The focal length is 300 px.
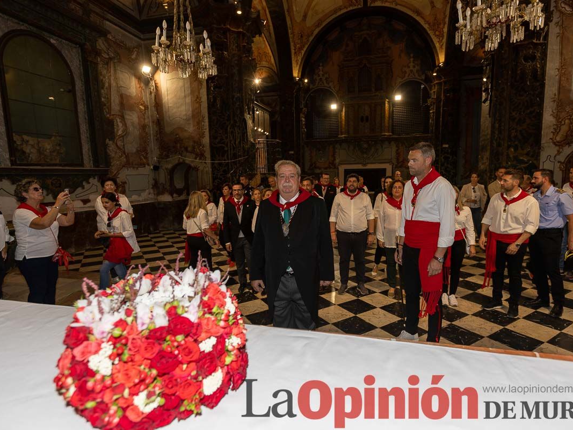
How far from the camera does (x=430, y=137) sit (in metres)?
17.1

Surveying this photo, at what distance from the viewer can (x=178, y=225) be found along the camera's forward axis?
1303 centimetres

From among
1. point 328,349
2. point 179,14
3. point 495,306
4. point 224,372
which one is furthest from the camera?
point 179,14

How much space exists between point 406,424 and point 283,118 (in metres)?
18.7

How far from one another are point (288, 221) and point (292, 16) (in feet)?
58.4

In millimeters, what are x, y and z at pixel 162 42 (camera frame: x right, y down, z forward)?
(-2703, -3772, 6727)

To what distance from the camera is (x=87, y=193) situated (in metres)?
9.70

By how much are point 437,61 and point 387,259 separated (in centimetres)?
1532

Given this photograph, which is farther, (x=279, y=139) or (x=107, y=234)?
(x=279, y=139)

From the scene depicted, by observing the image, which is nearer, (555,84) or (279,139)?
(555,84)

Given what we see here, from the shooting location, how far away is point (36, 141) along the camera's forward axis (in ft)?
27.6

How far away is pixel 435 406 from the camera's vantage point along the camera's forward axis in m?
1.24

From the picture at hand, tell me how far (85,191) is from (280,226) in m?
9.20

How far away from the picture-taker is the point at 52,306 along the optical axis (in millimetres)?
2297

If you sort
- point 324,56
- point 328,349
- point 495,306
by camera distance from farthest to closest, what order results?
point 324,56, point 495,306, point 328,349

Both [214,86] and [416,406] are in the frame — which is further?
[214,86]

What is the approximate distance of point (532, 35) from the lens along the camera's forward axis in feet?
27.8

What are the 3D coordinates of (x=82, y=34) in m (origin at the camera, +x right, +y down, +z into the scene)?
(-6.19, -5.50, 9.47)

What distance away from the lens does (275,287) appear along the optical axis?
9.42ft

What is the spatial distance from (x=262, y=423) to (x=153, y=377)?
47 cm

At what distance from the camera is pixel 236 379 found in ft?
4.17

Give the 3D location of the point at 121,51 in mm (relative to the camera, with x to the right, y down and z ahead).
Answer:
(-5902, -5843, 11067)

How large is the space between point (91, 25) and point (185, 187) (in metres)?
6.30
